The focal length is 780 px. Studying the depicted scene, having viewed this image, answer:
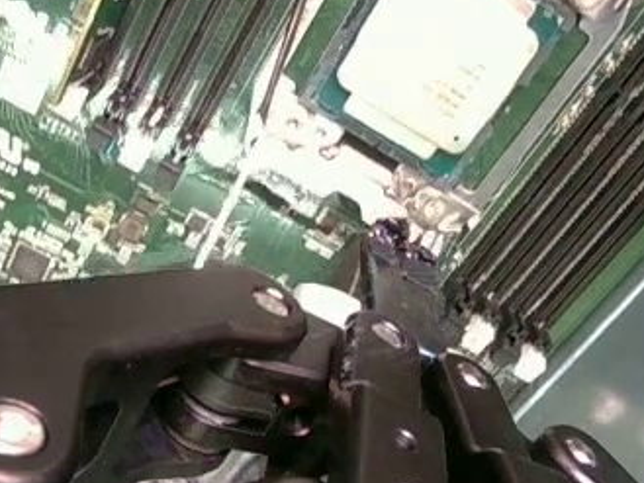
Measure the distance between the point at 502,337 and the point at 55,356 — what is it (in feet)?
0.591

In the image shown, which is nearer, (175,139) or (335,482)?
(335,482)

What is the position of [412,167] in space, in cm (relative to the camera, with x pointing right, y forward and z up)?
(2.6, 22.8, 2.1)

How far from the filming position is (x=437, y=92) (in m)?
0.214

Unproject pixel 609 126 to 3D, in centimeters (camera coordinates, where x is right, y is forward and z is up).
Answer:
(8.2, 22.4, 3.2)

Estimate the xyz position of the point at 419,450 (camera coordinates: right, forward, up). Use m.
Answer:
(0.012, 0.093, -0.026)

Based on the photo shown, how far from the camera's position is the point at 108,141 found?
21.3cm

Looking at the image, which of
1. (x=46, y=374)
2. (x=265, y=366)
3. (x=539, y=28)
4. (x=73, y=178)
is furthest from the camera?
(x=73, y=178)

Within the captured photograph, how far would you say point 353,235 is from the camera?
0.794ft

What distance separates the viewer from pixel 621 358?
22.8 centimetres

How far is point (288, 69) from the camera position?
220 millimetres

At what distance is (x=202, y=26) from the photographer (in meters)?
0.215

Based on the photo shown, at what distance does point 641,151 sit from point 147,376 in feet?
0.581

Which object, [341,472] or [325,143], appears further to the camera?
[325,143]

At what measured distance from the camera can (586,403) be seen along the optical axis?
232mm

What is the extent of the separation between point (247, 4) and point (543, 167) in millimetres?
95

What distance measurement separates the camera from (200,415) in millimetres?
107

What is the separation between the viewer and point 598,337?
245 millimetres

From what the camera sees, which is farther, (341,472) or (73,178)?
(73,178)

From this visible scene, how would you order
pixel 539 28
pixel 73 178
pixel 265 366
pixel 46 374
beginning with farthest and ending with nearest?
pixel 73 178
pixel 539 28
pixel 265 366
pixel 46 374

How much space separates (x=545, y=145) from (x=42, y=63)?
0.144 m

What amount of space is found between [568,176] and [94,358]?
17.8 centimetres

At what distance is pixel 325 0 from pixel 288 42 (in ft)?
0.077
